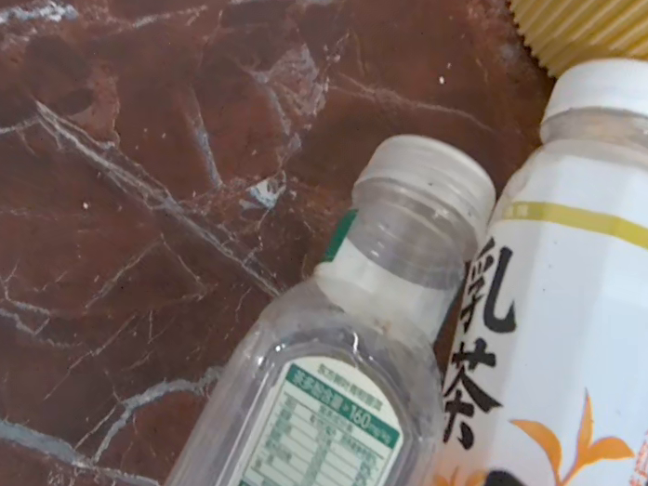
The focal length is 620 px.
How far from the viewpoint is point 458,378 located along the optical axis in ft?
0.639

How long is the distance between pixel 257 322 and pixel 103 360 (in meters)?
0.071

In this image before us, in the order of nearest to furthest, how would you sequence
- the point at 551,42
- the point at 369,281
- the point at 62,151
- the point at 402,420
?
the point at 402,420, the point at 369,281, the point at 62,151, the point at 551,42

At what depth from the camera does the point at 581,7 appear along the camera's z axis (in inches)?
8.50

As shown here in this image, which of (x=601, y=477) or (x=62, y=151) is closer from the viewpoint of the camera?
(x=601, y=477)

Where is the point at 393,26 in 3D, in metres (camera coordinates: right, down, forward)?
(0.025, -0.078, 0.244)

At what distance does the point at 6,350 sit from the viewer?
0.203 metres

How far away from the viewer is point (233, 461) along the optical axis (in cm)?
15.5

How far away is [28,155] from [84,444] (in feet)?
0.317

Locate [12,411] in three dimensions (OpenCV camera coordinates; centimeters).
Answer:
(-10.5, 5.3, 20.1)

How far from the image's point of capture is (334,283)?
0.184m

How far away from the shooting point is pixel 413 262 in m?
0.192

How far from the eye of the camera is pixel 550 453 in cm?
17.3

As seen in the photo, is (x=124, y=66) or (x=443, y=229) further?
(x=124, y=66)

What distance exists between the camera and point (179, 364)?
214 mm

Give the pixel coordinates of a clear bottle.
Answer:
[273, 468]

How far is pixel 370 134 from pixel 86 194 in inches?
4.17

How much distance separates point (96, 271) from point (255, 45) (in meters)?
0.100

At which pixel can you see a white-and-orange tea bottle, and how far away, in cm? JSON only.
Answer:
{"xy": [556, 374], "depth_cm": 17.7}
